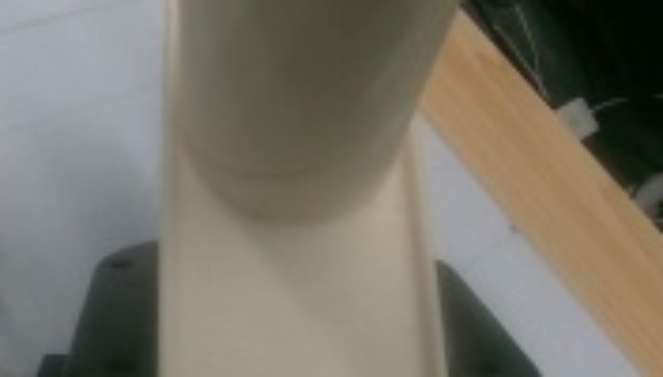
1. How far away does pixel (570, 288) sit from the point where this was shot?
27.2 cm
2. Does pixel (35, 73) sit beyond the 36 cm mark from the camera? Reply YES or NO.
NO
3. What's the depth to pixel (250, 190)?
9.1 cm
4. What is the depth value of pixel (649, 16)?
160.5 cm
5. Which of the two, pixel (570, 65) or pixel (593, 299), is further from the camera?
pixel (570, 65)
